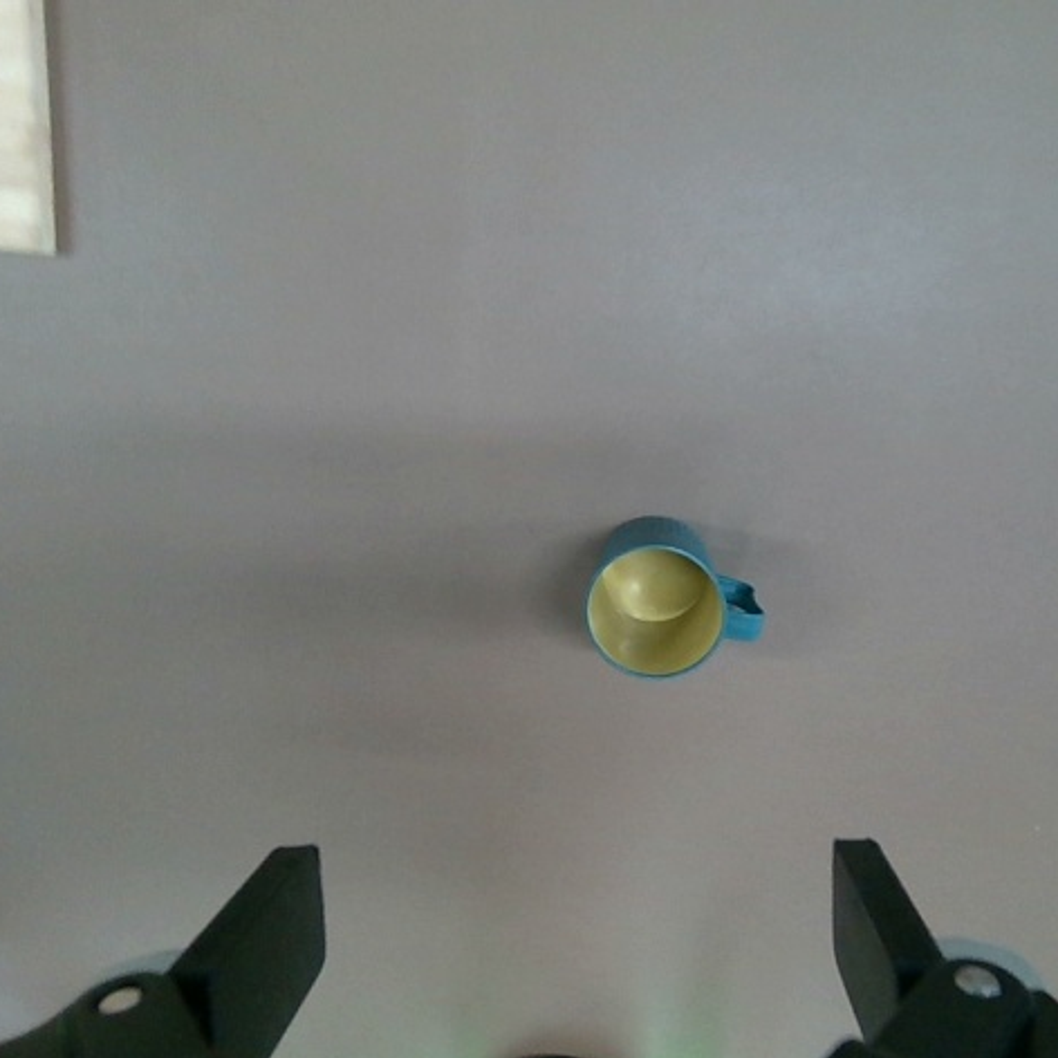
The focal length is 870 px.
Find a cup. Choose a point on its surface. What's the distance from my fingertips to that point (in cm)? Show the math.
Where the fingertips would meet: at (578, 857), depth ~ 16.4 cm
Cup: at (662, 610), depth ~ 59.0 cm
Ahead = object depth - fingertip depth = 59.0 - 16.4 = 42.6 cm
Right of the fingertips ~ 2.9 cm
Down from the fingertips ~ -1.3 cm
Distance = sqrt(ahead**2 + right**2 + down**2) = sqrt(42.6**2 + 2.9**2 + (-1.3)**2) = 42.7 cm
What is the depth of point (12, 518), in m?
0.59
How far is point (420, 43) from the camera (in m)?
0.52
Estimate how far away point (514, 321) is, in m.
0.56
